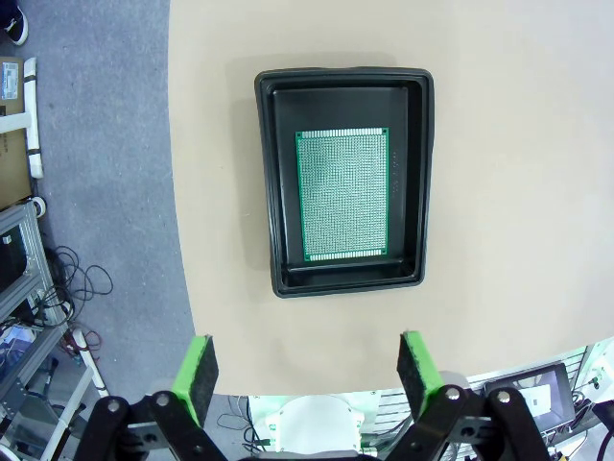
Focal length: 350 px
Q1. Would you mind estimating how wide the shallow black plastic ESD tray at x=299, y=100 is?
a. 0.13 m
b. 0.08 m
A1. a

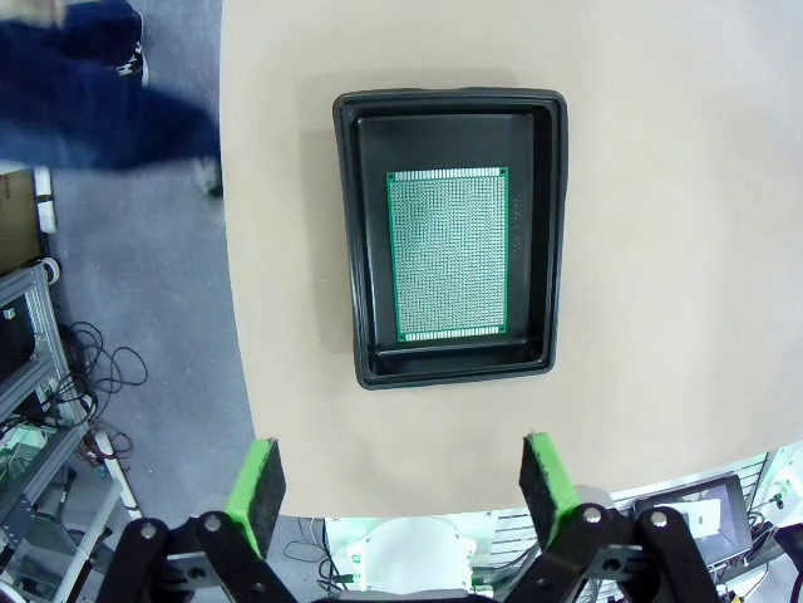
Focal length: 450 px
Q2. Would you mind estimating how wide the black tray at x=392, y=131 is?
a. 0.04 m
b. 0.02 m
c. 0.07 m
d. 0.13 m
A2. d

